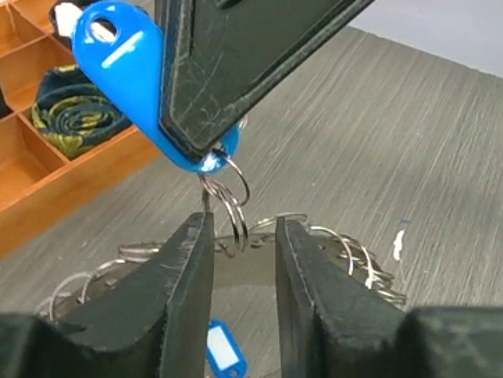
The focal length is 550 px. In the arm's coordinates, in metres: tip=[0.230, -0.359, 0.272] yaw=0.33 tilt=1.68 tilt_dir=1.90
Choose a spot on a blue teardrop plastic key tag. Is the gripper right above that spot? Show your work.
Blue teardrop plastic key tag: at (114, 53)
Going straight down, the gripper lands at: (242, 225)
Error right in the image ≈ -0.029 m
Error up in the image ≈ 0.010 m
Image right, in the arm's axes = (cos(yaw), sin(yaw)) = (cos(0.33), sin(0.33)) = (0.946, 0.324)
Image up, in the arm's axes = (-sin(yaw), cos(yaw)) = (-0.324, 0.946)
Move = error right · image right + error up · image up = -0.029 · (0.946, 0.324) + 0.010 · (-0.324, 0.946) = (-0.031, 0.000) m
New position = tip + move = (0.230, -0.359) + (-0.031, 0.000) = (0.199, -0.359) m
Distance to move = √((-0.031)² + 0.000²) = 0.031 m
Lined up (within 0.02 m)? 0.031 ≥ 0.02, so no
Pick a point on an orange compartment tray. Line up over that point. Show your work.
Orange compartment tray: at (0, 160)
Going straight down, the gripper lands at: (242, 225)
Error right in the image ≈ -0.216 m
Error up in the image ≈ 0.253 m
Image right, in the arm's axes = (cos(yaw), sin(yaw)) = (cos(0.33), sin(0.33)) = (0.946, 0.324)
Image up, in the arm's axes = (-sin(yaw), cos(yaw)) = (-0.324, 0.946)
Move = error right · image right + error up · image up = -0.216 · (0.946, 0.324) + 0.253 · (-0.324, 0.946) = (-0.286, 0.169) m
New position = tip + move = (0.230, -0.359) + (-0.286, 0.169) = (-0.056, -0.190) m
Distance to move = √((-0.286)² + 0.169²) = 0.332 m
Already lined up (within 0.02 m)? 0.332 ≥ 0.02, so no
